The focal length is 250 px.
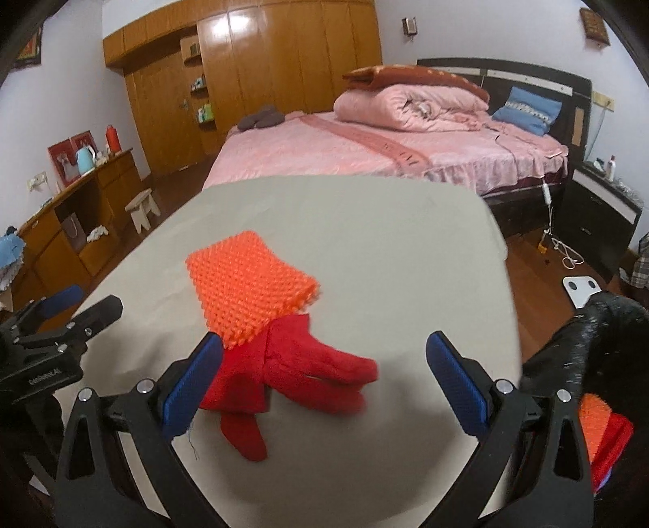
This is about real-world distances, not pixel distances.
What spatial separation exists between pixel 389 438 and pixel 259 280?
17.3 cm

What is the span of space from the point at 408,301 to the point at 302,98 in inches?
126.85

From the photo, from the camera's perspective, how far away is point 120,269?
1.024 feet

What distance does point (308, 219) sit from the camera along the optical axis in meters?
0.335

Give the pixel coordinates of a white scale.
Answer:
(582, 288)

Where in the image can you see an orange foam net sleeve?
[248,280]

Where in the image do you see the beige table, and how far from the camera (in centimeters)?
(386,228), 29.7 centimeters

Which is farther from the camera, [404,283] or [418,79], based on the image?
[418,79]

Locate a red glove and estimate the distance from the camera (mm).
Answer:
[291,373], 154 mm

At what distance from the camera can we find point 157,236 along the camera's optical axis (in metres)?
0.371

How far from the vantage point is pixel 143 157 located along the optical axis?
8.958 ft

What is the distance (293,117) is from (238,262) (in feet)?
6.056

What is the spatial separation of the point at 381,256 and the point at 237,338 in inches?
6.50

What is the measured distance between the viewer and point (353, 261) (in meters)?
0.259

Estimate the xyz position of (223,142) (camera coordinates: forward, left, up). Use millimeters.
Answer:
(2681, 1298, 1575)

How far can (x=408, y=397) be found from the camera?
0.145 metres

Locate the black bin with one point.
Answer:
[599, 365]

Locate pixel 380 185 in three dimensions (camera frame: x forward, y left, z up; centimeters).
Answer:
(38.7, -9.0, 13.2)

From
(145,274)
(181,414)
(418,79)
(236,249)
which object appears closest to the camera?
(181,414)

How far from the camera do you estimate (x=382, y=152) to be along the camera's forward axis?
0.743 meters

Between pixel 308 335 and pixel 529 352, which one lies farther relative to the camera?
pixel 529 352

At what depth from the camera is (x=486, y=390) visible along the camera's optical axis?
63 mm
